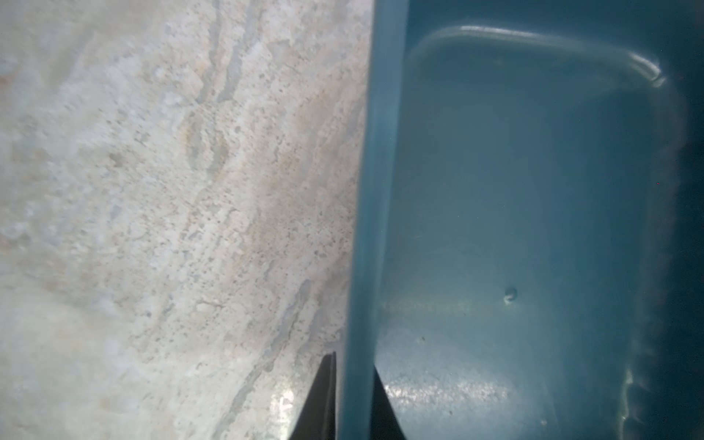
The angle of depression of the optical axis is 85 deg.
